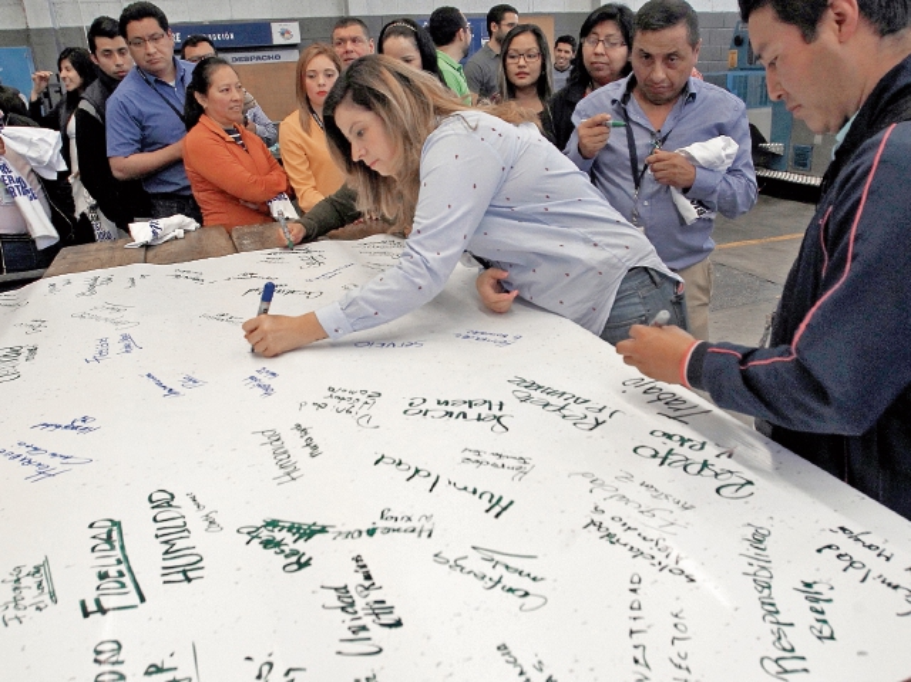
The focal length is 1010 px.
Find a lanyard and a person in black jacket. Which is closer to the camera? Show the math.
Lanyard: at (635, 155), depth ~ 252.7 cm
Person in black jacket: at (93, 134), depth ~ 340.4 cm
Comparison: 252.7 < 340.4
Closer to the camera: lanyard
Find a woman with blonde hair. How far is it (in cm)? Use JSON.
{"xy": [474, 214], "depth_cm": 200.8}
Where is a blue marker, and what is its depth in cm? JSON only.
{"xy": [265, 302], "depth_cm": 211.8}
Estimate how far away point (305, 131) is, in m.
3.073
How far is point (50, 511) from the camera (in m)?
1.630
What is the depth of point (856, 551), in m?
1.507
